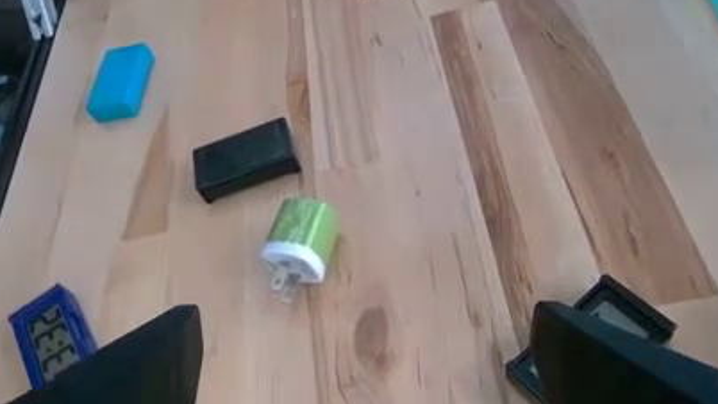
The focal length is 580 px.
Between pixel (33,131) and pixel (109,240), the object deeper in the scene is pixel (33,131).
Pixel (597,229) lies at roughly 28.7 cm from the camera.
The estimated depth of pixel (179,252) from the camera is 33.4 cm.
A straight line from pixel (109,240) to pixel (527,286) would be 24.8 cm long.
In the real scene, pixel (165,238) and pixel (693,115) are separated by 30.1 cm, point to point.
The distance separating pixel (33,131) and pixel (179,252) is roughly 19.7 cm.
